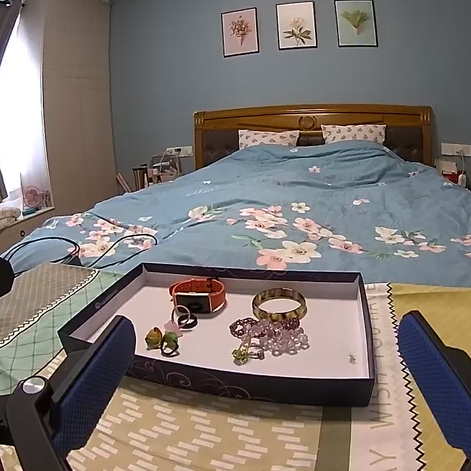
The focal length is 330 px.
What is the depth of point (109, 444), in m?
0.18
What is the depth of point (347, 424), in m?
0.20
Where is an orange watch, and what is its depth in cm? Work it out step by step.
Pixel: (198, 294)
Opposite edges: (171, 299), (226, 294)
Size in the image = √((226 - 171)² + (299 - 294)²) = 55 px
True size ≈ 6.4 cm
Distance from the camera = focal length × true size / size in the image = 330 × 6.4 / 55 = 38.4 cm
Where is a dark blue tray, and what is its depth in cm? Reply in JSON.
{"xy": [242, 383], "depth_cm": 23.0}
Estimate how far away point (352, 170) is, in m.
1.76
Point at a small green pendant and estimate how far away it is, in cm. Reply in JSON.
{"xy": [241, 356], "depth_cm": 28.6}
